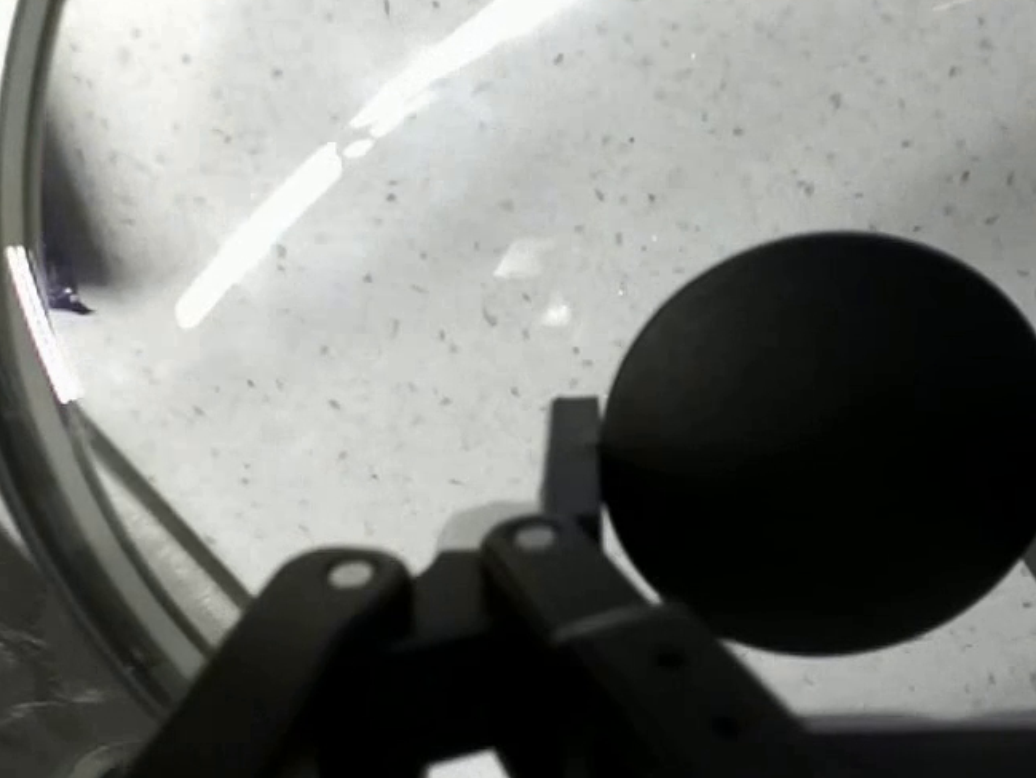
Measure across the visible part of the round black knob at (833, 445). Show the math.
True size: about 5.4 cm
Endpoints: (726, 258), (936, 626)
Apparent size = sqrt((936 - 726)^2 + (626 - 258)^2) = 424 px
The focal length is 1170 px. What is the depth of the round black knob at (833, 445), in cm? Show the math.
Distance from the camera = focal length * true size / apparent size = 1170 * 5.4 / 424 = 14.9 cm
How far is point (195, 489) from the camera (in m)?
0.310
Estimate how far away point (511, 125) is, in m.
0.264
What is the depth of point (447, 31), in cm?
25.7
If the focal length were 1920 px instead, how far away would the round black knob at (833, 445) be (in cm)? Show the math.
Distance from the camera = focal length * true size / apparent size = 1920 * 5.4 / 424 = 24.5 cm
